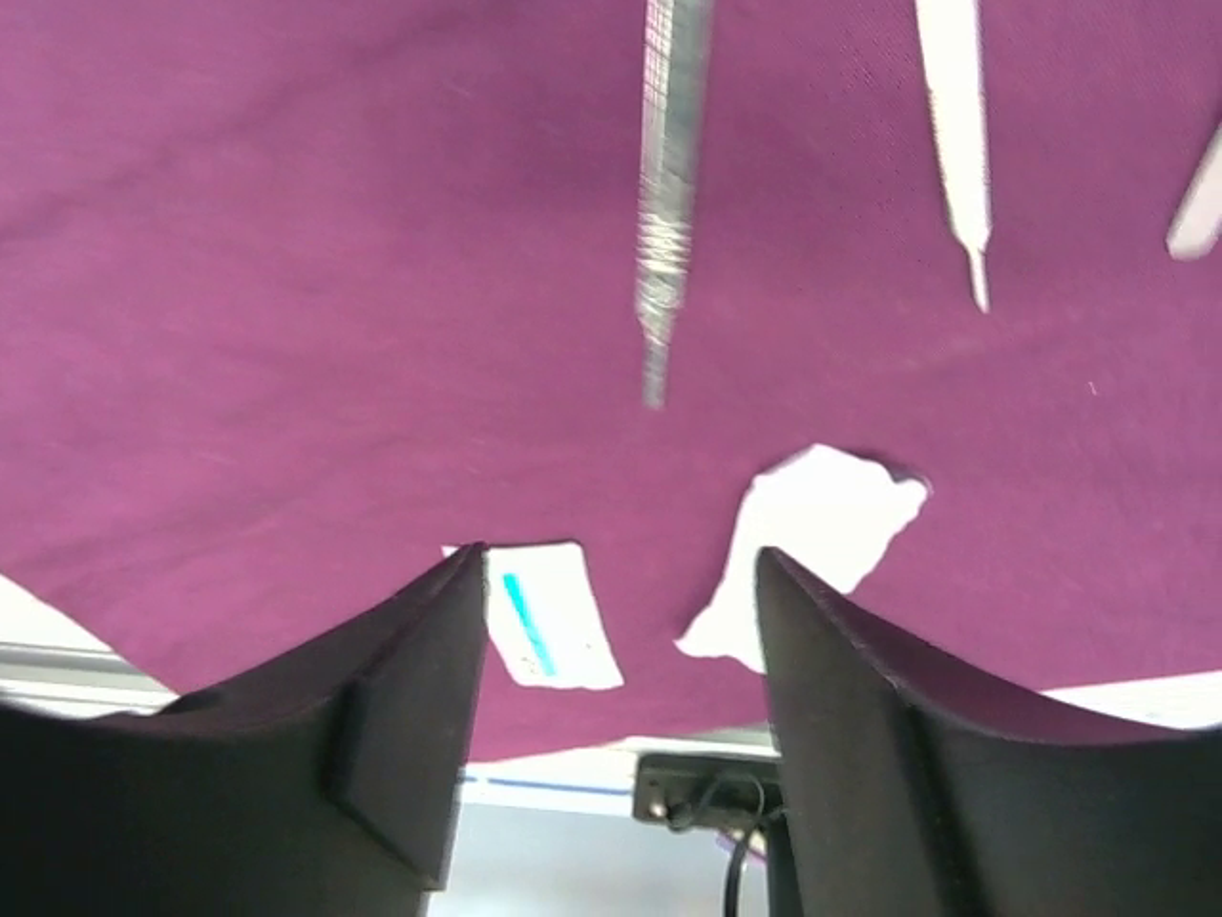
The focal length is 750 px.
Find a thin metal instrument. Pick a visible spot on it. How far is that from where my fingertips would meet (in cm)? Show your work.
Where the fingertips would meet: pixel (619, 561), depth ≈ 14.9 cm
Thin metal instrument: pixel (690, 33), depth ≈ 14.7 cm
Ahead = object depth − fingertip depth = 14.7 − 14.9 = -0.2 cm
Right of the fingertips ≈ 1.4 cm
Down from the fingertips ≈ -10.4 cm
Distance = √(ahead² + right² + down²) = √((-0.2)² + 1.4² + (-10.4)²) = 10.5 cm
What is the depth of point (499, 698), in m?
0.344
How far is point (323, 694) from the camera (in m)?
0.075
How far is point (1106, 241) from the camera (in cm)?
17.0
